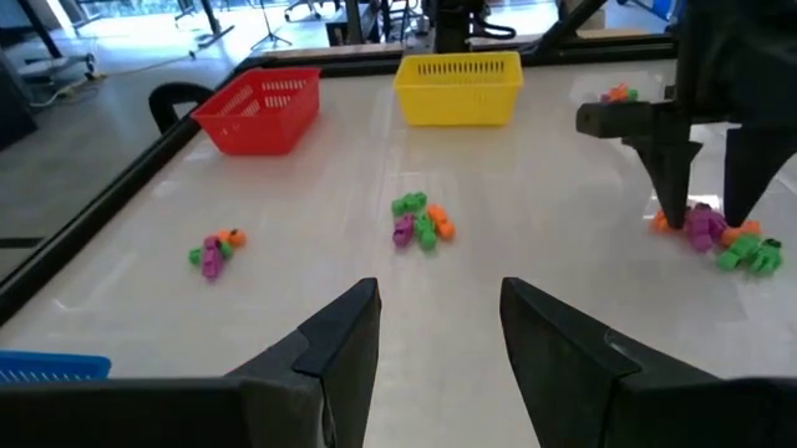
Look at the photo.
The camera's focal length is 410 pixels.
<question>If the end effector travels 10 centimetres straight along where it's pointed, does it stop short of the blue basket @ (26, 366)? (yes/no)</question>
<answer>no</answer>
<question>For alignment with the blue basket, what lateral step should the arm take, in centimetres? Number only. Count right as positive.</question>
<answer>-21</answer>
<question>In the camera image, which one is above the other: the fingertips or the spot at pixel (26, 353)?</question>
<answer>the fingertips</answer>
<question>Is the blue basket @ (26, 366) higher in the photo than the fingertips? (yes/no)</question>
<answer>no</answer>
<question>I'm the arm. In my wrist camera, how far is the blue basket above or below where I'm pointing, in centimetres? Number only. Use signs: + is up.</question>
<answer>-8</answer>
